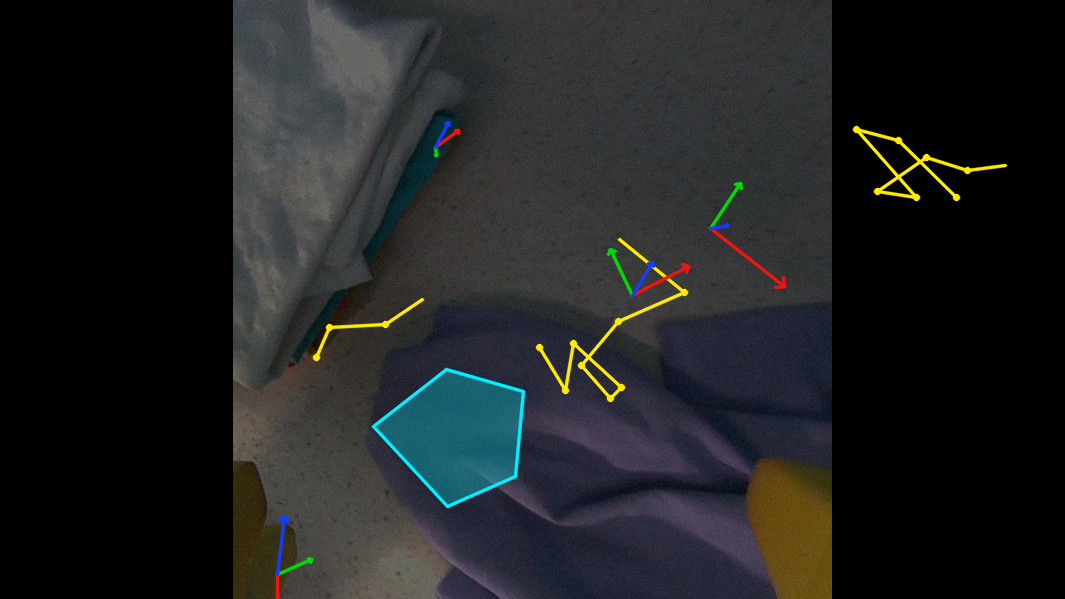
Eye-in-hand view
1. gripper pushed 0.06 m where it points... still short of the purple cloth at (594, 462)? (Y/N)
Y
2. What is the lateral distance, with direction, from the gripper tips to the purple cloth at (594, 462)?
Right 0.052 m
